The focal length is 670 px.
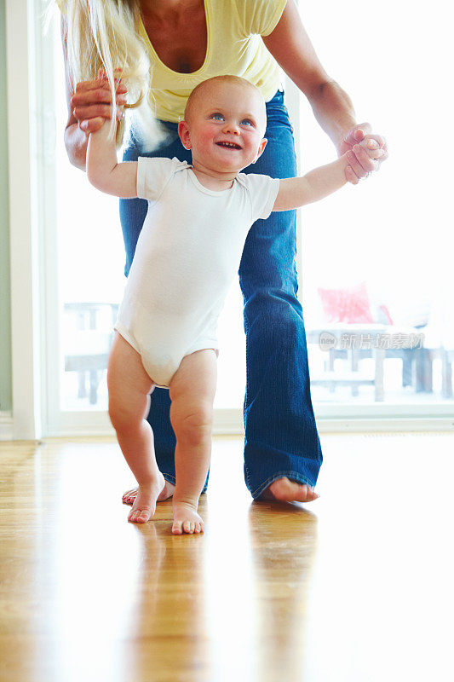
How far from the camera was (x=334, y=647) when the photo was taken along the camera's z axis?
0.61m

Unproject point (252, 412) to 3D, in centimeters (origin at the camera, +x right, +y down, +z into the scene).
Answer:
(5, 13, 123)

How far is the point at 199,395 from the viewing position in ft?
3.37

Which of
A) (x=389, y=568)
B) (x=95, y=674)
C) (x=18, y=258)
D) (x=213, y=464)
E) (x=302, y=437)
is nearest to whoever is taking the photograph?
(x=95, y=674)

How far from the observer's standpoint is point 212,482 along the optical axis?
4.65 ft

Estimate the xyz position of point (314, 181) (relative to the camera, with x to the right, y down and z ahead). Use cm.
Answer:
(14, -26, 110)

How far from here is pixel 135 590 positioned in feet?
2.50

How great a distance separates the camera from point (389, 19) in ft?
7.86

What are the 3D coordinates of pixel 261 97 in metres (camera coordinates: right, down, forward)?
(0.05, -0.39, 1.08)

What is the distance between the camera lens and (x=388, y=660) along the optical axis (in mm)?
588

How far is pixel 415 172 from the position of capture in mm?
2410

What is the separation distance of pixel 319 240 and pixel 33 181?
0.99 m

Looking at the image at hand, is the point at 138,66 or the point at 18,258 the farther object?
the point at 18,258

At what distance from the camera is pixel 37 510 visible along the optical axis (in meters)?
1.16

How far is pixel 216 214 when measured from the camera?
1058mm

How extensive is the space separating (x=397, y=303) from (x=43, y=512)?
5.33 ft

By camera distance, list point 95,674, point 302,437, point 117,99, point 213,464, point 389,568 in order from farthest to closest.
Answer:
point 213,464, point 302,437, point 117,99, point 389,568, point 95,674

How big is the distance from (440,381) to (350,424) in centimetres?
40

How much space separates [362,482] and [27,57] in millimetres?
1719

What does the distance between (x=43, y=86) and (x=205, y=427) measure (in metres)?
1.72

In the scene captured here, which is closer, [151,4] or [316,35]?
[151,4]

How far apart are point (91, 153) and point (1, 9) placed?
152 centimetres

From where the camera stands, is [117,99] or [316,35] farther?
[316,35]
